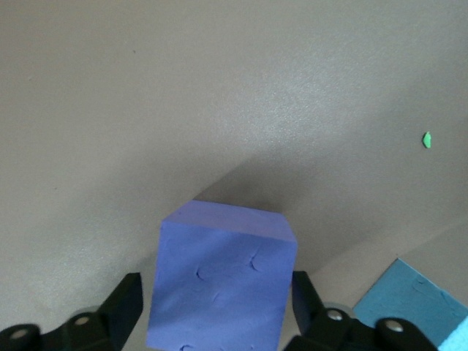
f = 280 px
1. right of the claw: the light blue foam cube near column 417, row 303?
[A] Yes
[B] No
[A]
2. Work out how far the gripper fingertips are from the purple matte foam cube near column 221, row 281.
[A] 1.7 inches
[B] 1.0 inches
[A]
